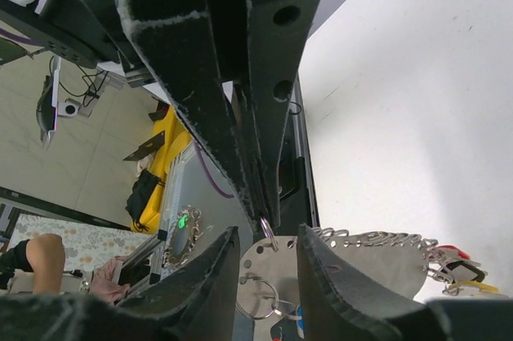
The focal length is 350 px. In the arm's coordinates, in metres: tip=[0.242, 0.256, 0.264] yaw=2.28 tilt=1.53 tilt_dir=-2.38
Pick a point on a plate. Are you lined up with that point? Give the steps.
Plate: at (381, 265)
Where the gripper would land if lowered straight down: (506, 330)
Error right in the image: about -0.013 m
Error up in the image: about 0.019 m
Image right, in the arm's axes = (cos(yaw), sin(yaw)) = (cos(2.28), sin(2.28)) = (-0.651, 0.759)
Image up, in the arm's axes = (-sin(yaw), cos(yaw)) = (-0.759, -0.651)
Move = error right * image right + error up * image up = -0.013 * (-0.651, 0.759) + 0.019 * (-0.759, -0.651) = (-0.006, -0.022) m
Target = tip + move = (0.242, 0.256) + (-0.006, -0.022) = (0.236, 0.234) m
Distance to move = sqrt((-0.006)^2 + (-0.022)^2) = 0.023 m
Lined up (within 0.02 m)? 0.023 >= 0.02, so no
